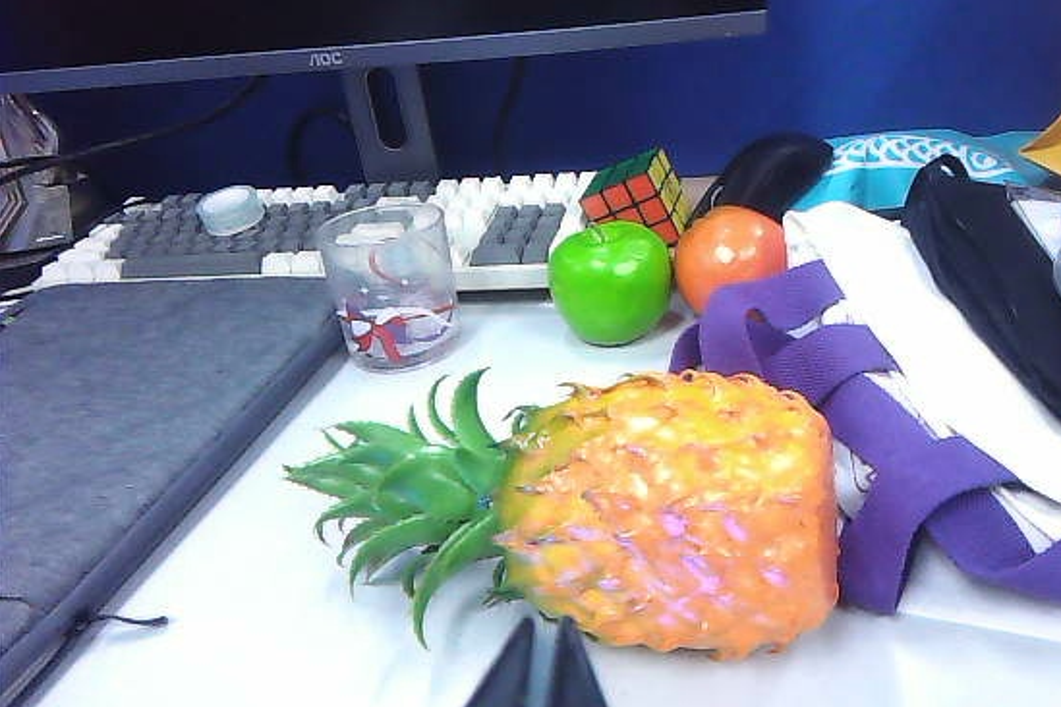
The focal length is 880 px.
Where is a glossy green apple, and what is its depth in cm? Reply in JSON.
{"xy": [609, 281], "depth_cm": 53.8}
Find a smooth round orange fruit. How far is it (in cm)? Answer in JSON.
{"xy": [729, 252], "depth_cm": 53.3}
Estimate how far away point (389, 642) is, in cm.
35.4
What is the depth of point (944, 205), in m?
0.523
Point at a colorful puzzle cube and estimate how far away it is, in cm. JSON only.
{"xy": [638, 190], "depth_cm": 62.5}
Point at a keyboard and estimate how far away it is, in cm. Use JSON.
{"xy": [288, 240], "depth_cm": 68.5}
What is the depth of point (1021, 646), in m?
0.321
